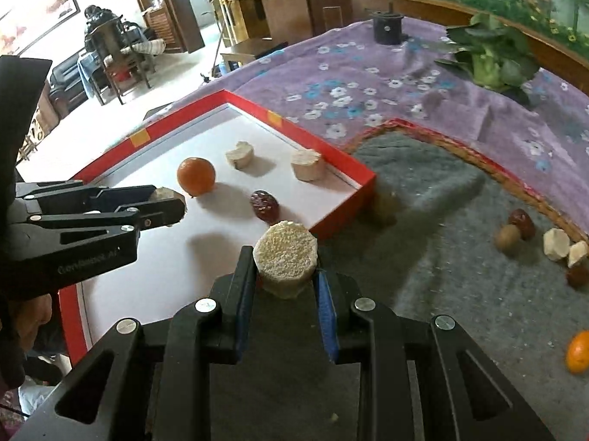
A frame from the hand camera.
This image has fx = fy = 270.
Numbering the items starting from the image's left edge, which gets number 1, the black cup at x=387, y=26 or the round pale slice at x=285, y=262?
The round pale slice

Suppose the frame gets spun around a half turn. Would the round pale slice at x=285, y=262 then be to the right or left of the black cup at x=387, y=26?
Right

